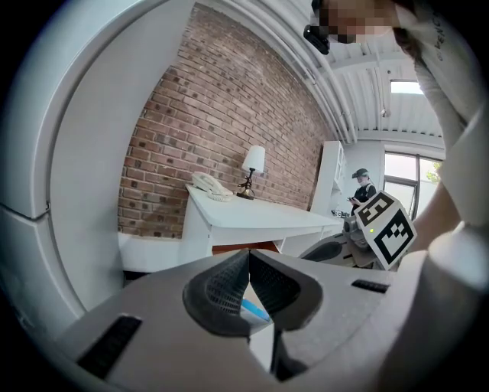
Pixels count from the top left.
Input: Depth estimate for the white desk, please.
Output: ~0.210 m
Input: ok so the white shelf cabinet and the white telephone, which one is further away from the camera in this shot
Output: The white shelf cabinet
